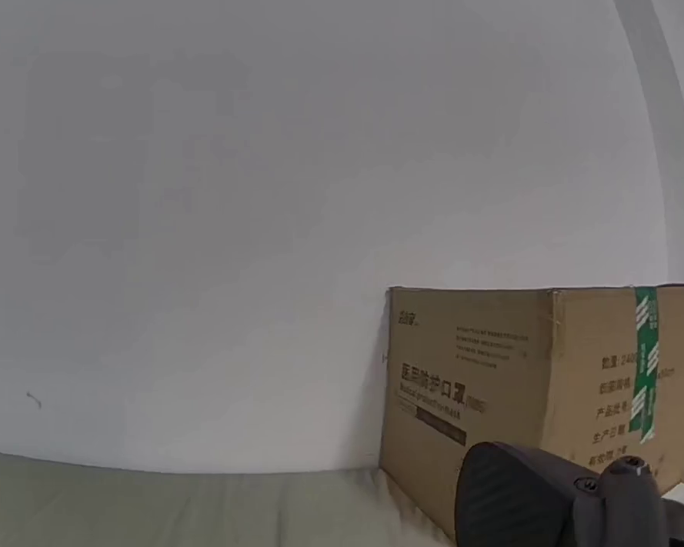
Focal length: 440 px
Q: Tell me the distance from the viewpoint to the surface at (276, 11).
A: 43.7 inches
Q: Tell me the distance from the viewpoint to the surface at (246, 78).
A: 42.4 inches
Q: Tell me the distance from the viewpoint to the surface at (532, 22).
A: 55.1 inches
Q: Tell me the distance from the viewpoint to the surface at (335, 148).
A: 45.1 inches
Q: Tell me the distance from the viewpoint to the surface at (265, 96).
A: 43.0 inches
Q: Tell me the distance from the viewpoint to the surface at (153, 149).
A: 39.2 inches
